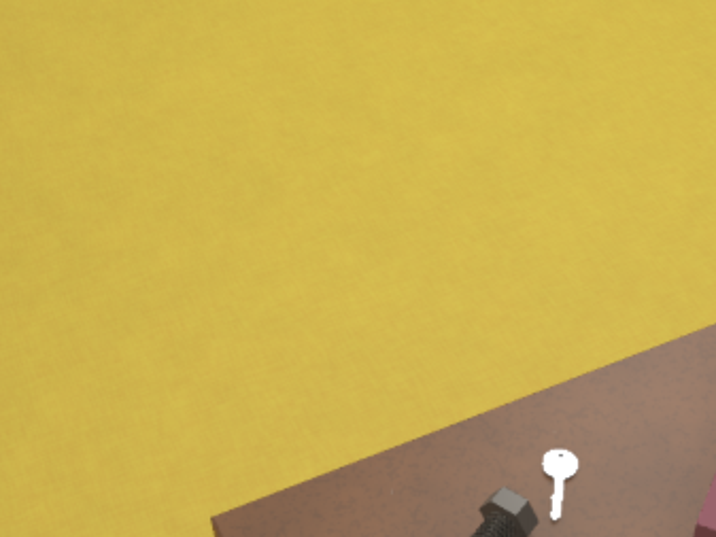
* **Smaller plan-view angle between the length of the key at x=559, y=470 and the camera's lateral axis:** 79°
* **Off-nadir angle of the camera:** 46°
